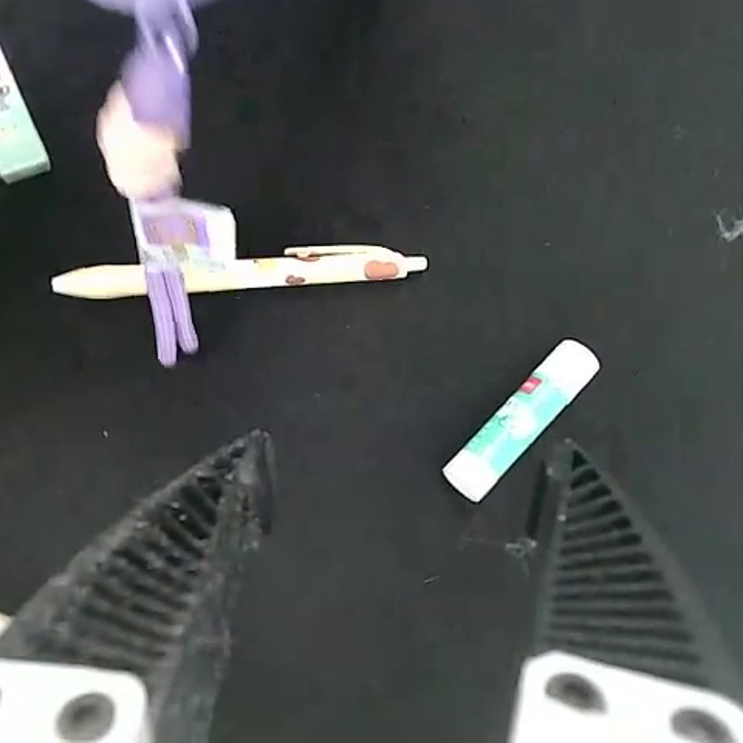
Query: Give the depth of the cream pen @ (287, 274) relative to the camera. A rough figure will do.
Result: ~28 centimeters
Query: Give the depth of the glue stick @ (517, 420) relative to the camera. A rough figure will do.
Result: ~31 centimeters
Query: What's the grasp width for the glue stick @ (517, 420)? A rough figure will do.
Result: ~2 centimeters
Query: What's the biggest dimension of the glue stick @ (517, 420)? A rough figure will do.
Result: ~9 centimeters
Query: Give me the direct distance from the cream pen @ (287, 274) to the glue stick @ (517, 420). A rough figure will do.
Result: ~12 centimeters
